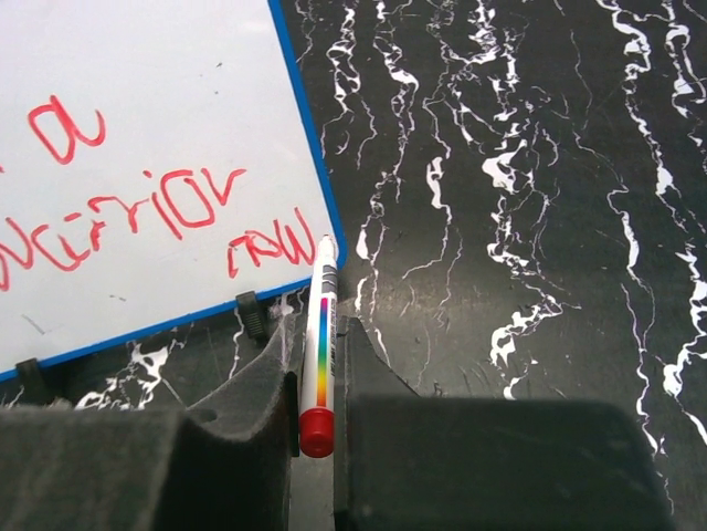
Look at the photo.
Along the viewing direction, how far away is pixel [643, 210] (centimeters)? 36.3 centimeters
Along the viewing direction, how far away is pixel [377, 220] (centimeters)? 37.9 centimeters
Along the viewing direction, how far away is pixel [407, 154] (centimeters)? 40.9 centimeters
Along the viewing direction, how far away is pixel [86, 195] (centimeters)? 28.3 centimeters
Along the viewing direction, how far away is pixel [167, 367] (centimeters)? 33.6 centimeters
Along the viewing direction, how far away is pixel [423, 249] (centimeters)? 36.3 centimeters
